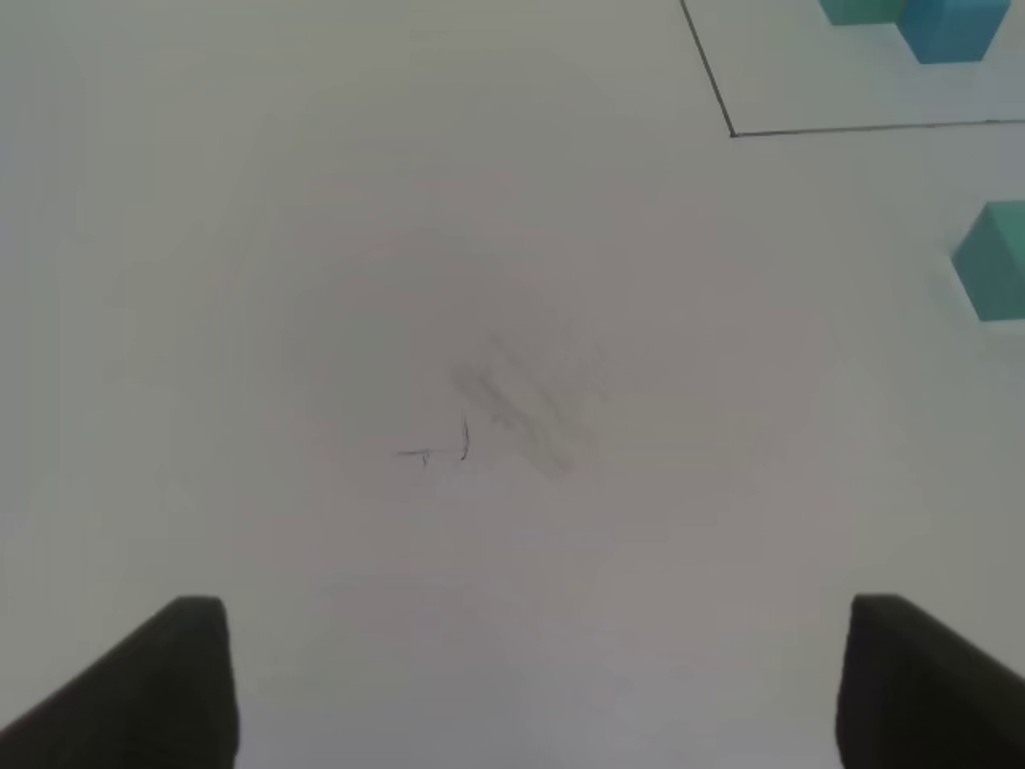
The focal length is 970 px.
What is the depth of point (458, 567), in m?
0.39
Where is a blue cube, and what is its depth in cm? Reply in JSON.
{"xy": [945, 31], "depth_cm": 59.2}
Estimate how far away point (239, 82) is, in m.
0.55
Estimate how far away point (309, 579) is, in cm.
38.4
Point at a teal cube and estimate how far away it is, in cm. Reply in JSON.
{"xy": [990, 255], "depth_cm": 48.4}
